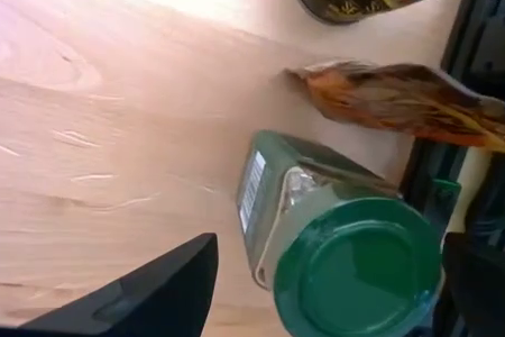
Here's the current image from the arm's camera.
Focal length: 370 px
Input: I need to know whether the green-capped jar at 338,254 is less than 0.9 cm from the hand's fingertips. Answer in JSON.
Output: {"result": false}
